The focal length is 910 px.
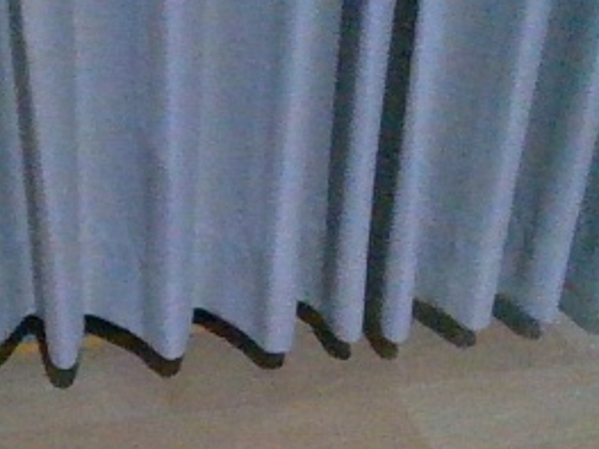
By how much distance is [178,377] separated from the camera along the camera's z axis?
3.525 feet

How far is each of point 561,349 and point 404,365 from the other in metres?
0.207

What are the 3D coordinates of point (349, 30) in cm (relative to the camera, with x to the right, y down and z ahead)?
(4.6, -18.8, 92.4)

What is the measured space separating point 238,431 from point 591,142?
49.4cm

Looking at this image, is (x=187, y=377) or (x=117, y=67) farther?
(x=187, y=377)

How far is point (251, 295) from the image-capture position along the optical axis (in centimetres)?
102.1

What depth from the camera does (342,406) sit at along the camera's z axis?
105.7 centimetres

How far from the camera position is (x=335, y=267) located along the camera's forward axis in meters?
1.033

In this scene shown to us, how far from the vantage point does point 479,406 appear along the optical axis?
1.080 m

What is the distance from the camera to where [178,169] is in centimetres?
88.8

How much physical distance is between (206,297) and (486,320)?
32.7 centimetres

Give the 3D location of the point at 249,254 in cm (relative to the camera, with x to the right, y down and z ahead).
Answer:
(-5.6, 3.4, 99.9)

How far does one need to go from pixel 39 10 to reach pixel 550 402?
72.1 centimetres

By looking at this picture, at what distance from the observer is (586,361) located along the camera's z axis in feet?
3.839

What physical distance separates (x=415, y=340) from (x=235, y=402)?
0.866 ft

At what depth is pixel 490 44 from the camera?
965mm

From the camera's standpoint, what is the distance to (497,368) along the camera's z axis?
114.3 centimetres

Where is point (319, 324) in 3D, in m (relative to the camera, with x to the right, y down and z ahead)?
(0.026, 0.136, 1.225)

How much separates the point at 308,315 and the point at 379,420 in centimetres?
21.9

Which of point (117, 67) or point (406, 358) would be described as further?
point (406, 358)
